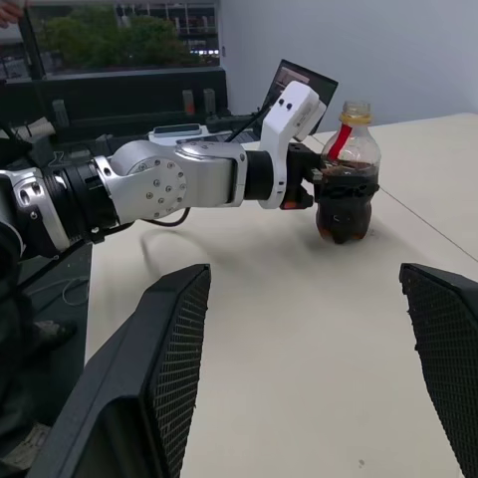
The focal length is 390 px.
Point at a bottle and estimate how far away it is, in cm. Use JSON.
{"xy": [352, 154], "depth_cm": 38.3}
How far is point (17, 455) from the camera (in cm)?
82.5
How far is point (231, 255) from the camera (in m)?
0.42
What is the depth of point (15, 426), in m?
0.81
